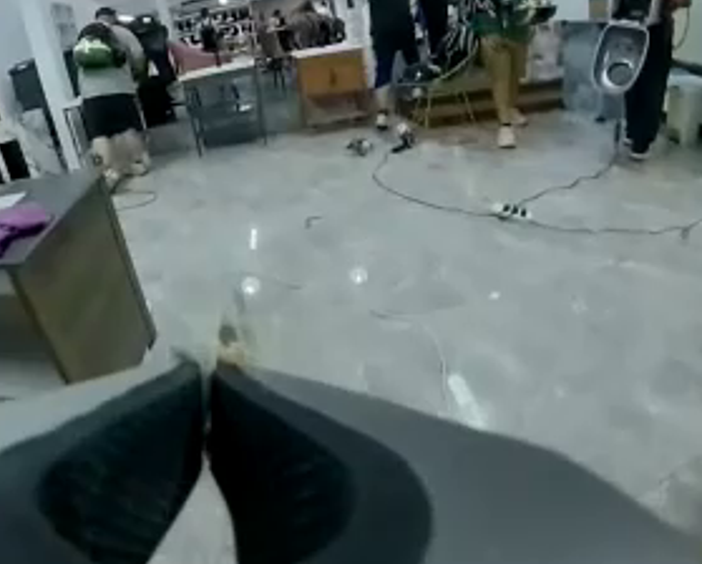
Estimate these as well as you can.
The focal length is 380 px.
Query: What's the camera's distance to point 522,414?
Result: Around 113.5 centimeters.
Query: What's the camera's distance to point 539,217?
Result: Around 195.7 centimeters.
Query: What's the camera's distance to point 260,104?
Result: Around 322.2 centimeters.
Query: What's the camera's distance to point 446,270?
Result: Around 167.8 centimeters.
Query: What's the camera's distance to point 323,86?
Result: Around 315.3 centimeters.
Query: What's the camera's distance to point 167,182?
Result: Around 271.4 centimeters.
